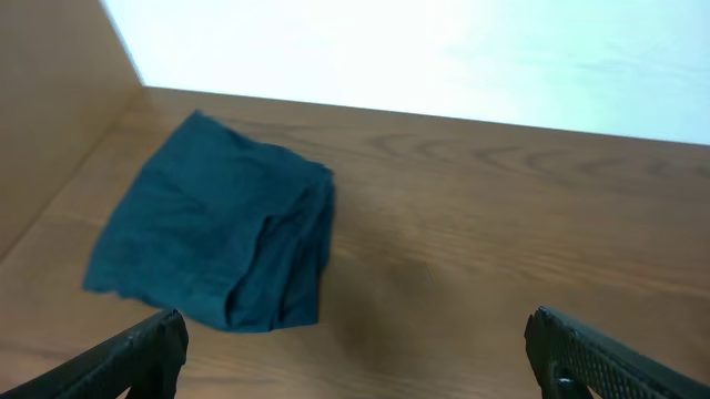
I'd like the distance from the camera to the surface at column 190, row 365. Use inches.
~17.5 inches

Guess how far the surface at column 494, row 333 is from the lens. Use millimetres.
~481 millimetres

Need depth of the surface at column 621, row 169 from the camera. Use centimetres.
~66.9 centimetres

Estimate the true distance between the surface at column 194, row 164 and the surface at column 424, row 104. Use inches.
~17.7 inches

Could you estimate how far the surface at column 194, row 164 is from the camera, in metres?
~0.496 metres

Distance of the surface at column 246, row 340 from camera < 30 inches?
Yes

